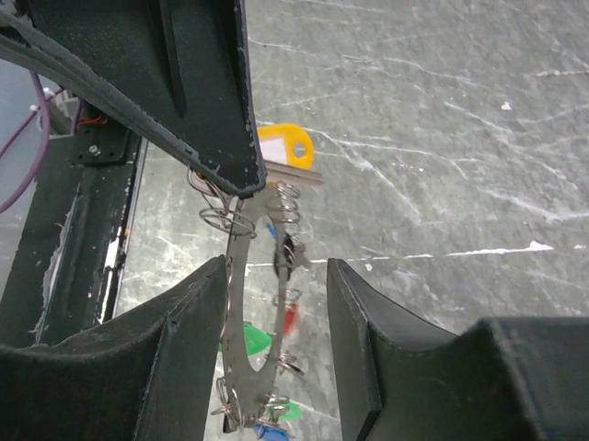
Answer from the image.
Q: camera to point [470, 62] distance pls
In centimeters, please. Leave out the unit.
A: 49.9
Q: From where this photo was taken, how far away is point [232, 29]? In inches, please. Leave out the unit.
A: 4.9
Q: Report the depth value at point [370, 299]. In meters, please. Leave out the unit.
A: 0.100
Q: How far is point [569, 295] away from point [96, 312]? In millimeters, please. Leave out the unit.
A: 452
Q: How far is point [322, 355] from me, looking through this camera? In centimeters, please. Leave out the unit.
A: 36.0
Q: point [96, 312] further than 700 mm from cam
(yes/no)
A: no
